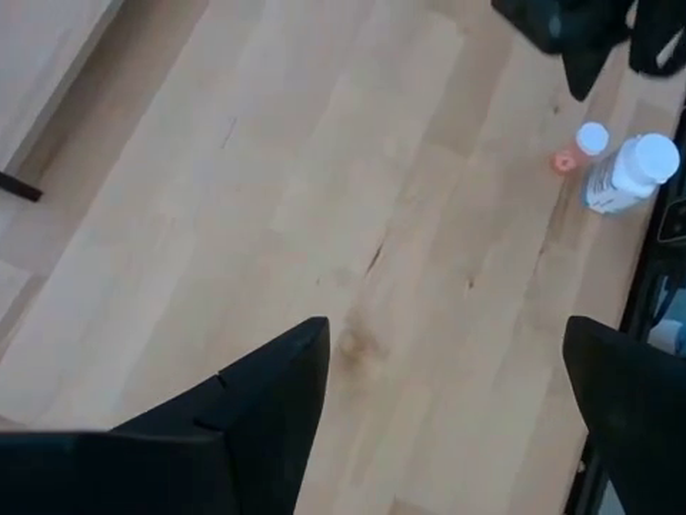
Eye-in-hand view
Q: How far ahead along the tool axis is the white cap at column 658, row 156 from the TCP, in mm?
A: 288mm
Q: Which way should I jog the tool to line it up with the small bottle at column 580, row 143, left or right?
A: right
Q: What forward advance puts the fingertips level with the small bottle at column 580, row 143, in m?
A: 0.313m
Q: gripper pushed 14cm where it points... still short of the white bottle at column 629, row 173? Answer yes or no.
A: yes
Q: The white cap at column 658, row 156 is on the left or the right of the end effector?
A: right
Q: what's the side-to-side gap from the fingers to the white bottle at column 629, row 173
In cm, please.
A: right: 17.9cm
